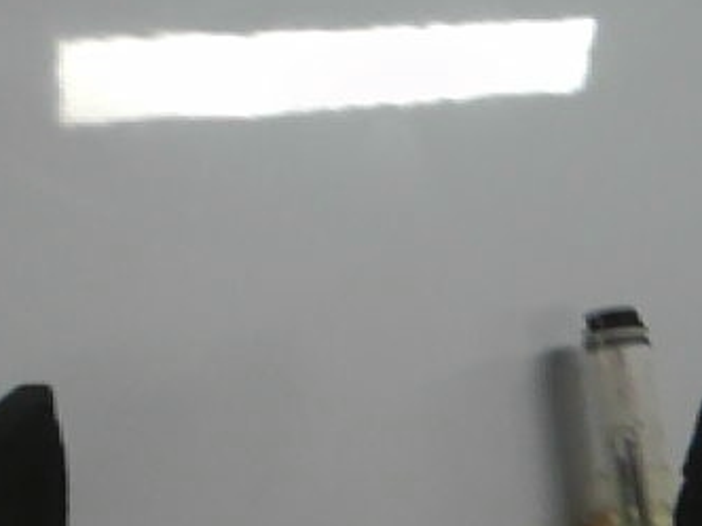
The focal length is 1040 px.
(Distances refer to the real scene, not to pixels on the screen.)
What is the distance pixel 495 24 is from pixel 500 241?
62mm

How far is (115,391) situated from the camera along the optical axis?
236mm

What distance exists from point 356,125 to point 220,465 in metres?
0.090

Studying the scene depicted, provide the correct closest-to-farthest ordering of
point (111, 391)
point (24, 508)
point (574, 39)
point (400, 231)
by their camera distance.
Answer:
point (24, 508), point (111, 391), point (400, 231), point (574, 39)

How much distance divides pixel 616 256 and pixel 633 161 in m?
0.029

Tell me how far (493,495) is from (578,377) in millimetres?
38

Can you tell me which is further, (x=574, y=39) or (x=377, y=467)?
(x=574, y=39)

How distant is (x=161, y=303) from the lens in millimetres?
242

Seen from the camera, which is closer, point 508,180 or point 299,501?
point 299,501

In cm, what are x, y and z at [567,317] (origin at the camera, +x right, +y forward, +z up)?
(5.7, 27.3, -1.4)

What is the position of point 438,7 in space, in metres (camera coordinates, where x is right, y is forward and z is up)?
(0.024, 0.281, 0.070)

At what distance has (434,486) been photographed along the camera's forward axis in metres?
0.253

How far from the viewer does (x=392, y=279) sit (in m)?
0.261

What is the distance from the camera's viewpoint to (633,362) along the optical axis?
0.262 metres

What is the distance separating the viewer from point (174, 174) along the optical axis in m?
0.249

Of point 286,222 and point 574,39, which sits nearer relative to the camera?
point 286,222

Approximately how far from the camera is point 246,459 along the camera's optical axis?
0.791 ft

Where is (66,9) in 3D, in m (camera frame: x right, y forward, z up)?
(-0.068, 0.249, 0.061)

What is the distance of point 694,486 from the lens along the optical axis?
113 millimetres

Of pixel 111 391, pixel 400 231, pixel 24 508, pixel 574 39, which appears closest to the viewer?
pixel 24 508

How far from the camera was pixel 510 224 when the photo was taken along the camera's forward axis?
10.78 inches

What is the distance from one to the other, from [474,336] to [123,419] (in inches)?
3.44

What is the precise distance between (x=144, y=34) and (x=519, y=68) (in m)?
0.102
